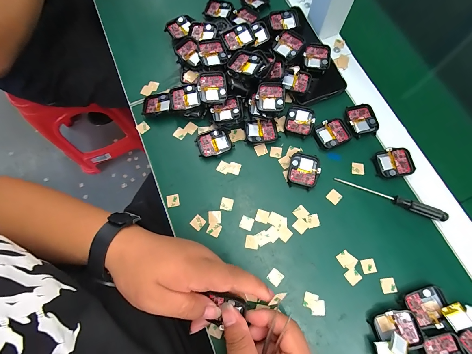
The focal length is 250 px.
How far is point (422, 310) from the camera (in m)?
0.261
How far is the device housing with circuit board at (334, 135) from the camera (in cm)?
32.9
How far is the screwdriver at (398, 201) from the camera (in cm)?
30.3
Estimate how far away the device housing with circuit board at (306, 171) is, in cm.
31.7
